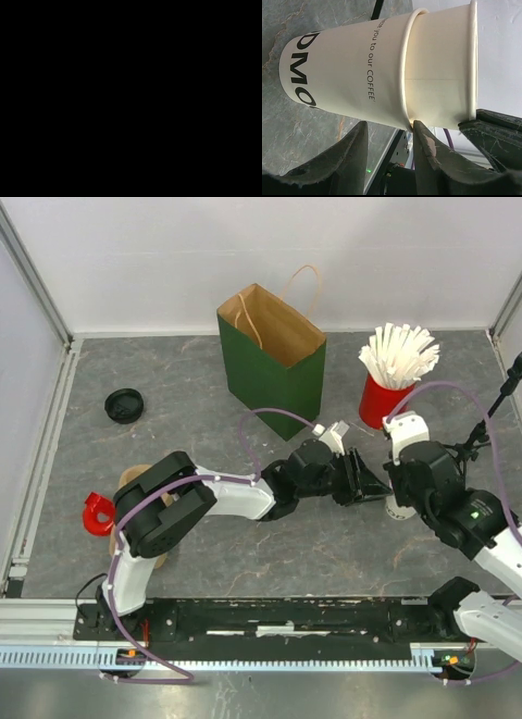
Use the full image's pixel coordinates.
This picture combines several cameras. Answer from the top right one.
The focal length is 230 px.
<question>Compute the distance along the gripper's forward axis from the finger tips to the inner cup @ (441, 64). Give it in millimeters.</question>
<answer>~11mm.</answer>
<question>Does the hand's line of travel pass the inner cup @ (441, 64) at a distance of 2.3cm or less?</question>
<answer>No.</answer>
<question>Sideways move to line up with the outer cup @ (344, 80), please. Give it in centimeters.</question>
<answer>2.9cm to the left.</answer>
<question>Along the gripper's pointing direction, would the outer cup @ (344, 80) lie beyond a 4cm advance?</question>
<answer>No.</answer>
